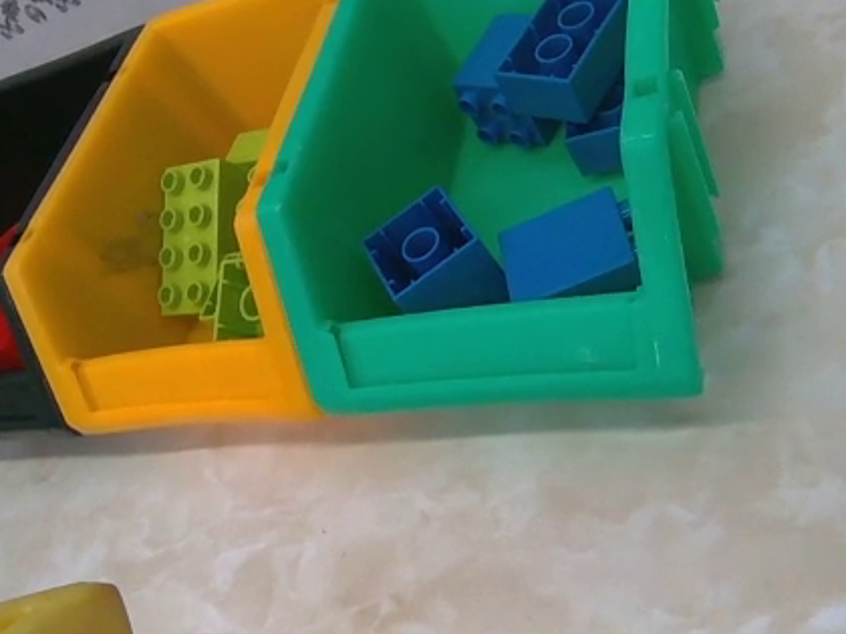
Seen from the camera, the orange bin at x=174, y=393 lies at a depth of 0.277 m.
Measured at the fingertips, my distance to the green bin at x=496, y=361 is 0.131 m.
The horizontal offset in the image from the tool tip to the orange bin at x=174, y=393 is 0.120 m left.
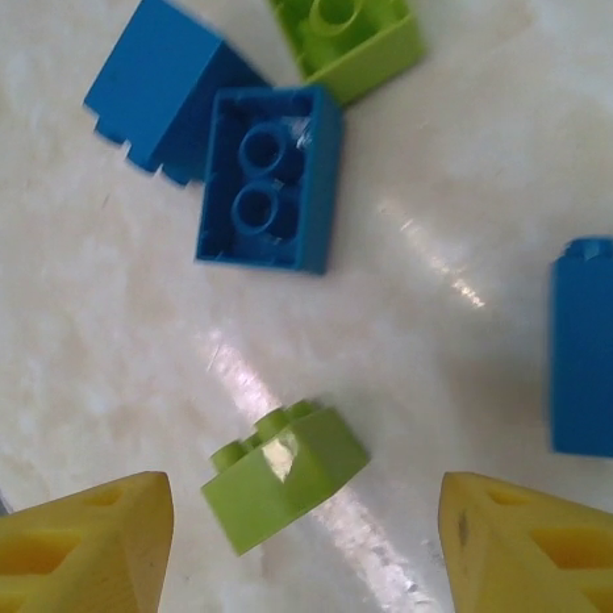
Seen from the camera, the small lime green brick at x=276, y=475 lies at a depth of 0.124 m.
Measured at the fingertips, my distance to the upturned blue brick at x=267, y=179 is 0.086 m.
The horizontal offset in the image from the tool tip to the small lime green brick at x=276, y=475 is 0.007 m left.
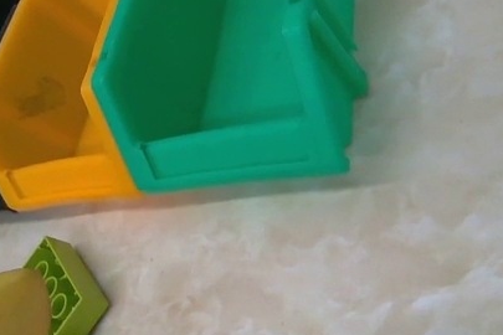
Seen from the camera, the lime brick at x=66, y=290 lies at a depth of 0.278 m.
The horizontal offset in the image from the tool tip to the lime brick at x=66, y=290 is 0.126 m left.
